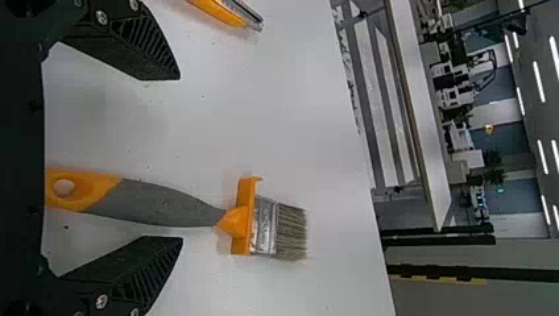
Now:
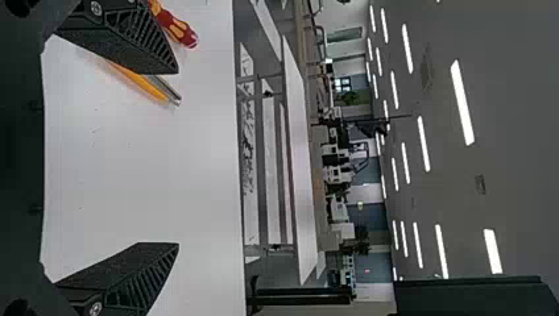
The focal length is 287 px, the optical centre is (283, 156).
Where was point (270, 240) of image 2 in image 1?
[387, 182]
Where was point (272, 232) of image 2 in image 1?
[387, 173]
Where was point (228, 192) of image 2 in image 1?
[345, 139]
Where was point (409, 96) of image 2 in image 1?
out of view
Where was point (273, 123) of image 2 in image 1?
[371, 52]
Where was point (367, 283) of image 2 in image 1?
[504, 215]
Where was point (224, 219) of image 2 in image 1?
[346, 173]
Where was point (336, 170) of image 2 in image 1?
[453, 92]
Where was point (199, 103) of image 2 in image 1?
[289, 26]
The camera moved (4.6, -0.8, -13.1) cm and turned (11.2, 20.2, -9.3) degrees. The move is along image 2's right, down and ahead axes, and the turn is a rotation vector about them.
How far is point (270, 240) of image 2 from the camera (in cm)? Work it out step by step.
Match in image 1: (387, 182)
Lens distortion: small
Without the rotation = (387, 182) rotated by (-11.2, -20.2, 9.3) degrees = (274, 246)
Shift in y = 246 - 240 = 6 px, too small to triangulate
Estimated depth ≈ 333.3 cm
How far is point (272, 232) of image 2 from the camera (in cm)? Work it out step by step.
Match in image 1: (387, 173)
Lens distortion: small
Without the rotation = (387, 173) rotated by (-11.2, -20.2, 9.3) degrees = (275, 237)
Shift in y = 237 - 232 = 5 px, too small to triangulate
Estimated depth ≈ 341.1 cm
